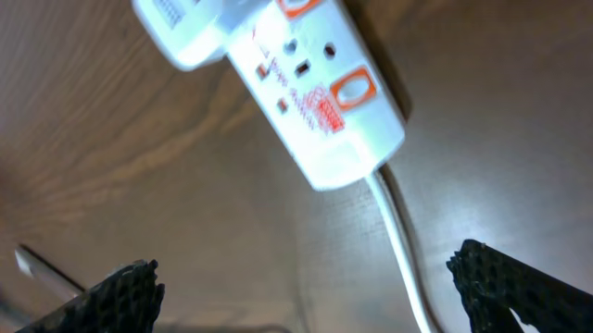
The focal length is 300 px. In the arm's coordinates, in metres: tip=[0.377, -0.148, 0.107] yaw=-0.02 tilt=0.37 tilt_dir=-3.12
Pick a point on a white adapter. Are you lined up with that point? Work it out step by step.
White adapter: at (289, 41)
Going straight down, the gripper lands at: (354, 159)
Error right in the picture ≈ -0.039 m
Error up in the picture ≈ 0.063 m
Picture right, in the arm's axes = (cos(yaw), sin(yaw)) = (cos(-0.02), sin(-0.02)) = (1.000, -0.020)
Picture up, in the arm's axes = (-sin(yaw), cos(yaw)) = (0.020, 1.000)
Move = error right · picture right + error up · picture up = -0.039 · (1.000, -0.020) + 0.063 · (0.020, 1.000) = (-0.038, 0.064) m
Goal = tip + move = (0.377, -0.148) + (-0.038, 0.064) = (0.339, -0.084) m
Length of the move = √((-0.038)² + 0.064²) = 0.074 m
Lined up (within 0.02 m)? 0.074 ≥ 0.02, so no
